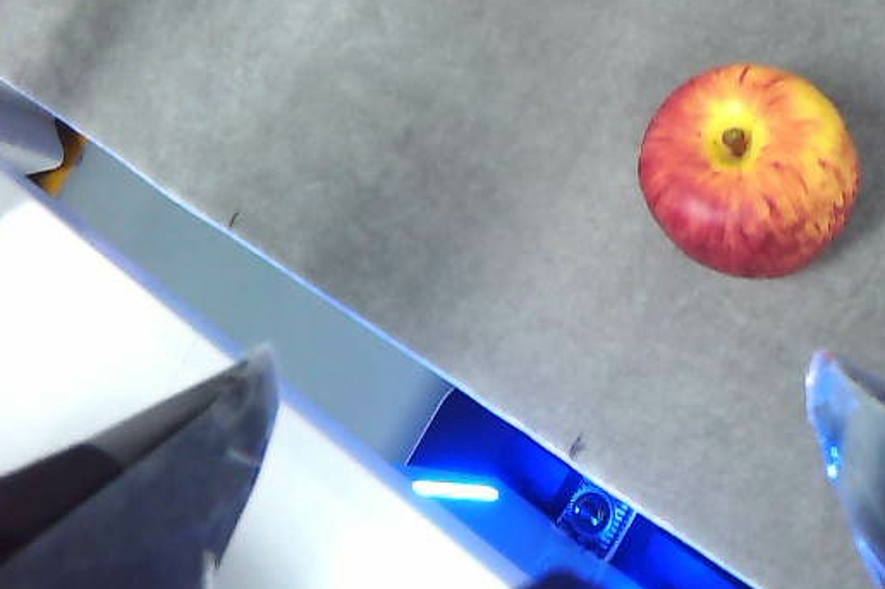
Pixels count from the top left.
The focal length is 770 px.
gripper advance to level with the apple = 12.1 cm
hand lateral shift for the apple = Right 6.4 cm
